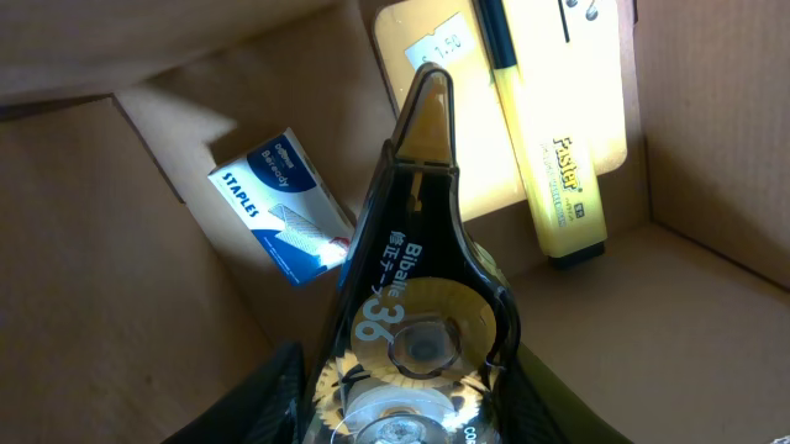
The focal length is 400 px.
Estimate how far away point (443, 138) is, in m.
0.070
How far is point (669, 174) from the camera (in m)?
0.158
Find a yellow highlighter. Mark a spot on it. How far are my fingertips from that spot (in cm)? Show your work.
Where the fingertips would meet: at (394, 364), depth ≈ 9.5 cm
Yellow highlighter: at (549, 143), depth ≈ 13.4 cm
Ahead = object depth − fingertip depth = 13.4 − 9.5 = 3.9 cm
Right of the fingertips ≈ 5.2 cm
Down from the fingertips ≈ -6.0 cm
Straight-line distance = √(ahead² + right² + down²) = √(3.9² + 5.2² + (-6.0)²) = 8.8 cm
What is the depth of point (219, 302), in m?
0.147
